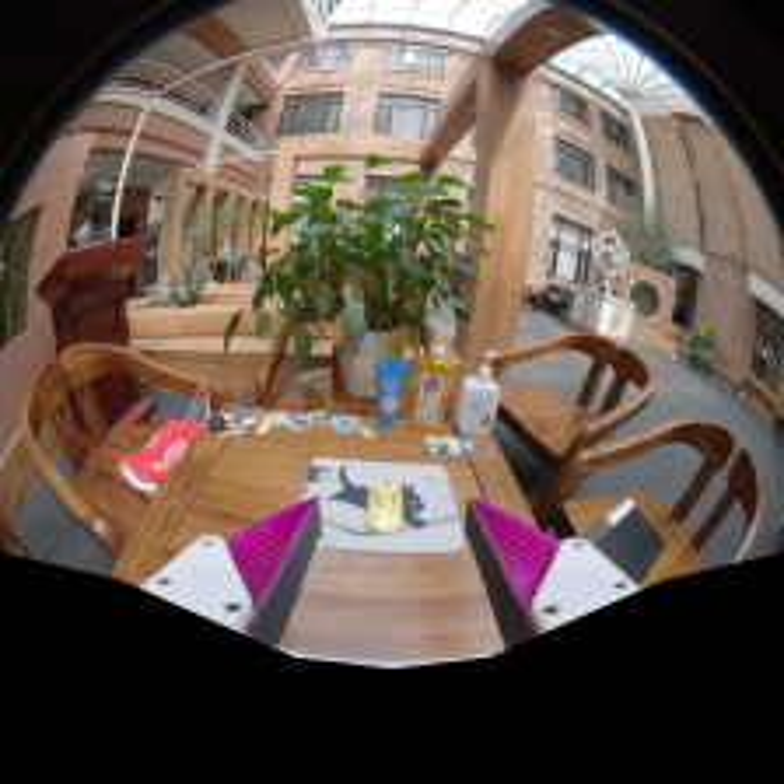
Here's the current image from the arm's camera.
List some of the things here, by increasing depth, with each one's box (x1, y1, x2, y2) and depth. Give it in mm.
- red bag: [119, 388, 210, 497]; 570 mm
- orange soap bottle: [410, 336, 455, 434]; 641 mm
- blue tube: [374, 360, 406, 430]; 644 mm
- white pump bottle: [455, 350, 500, 434]; 651 mm
- wooden chair: [494, 336, 654, 469]; 1106 mm
- white sculpture: [595, 231, 630, 298]; 4296 mm

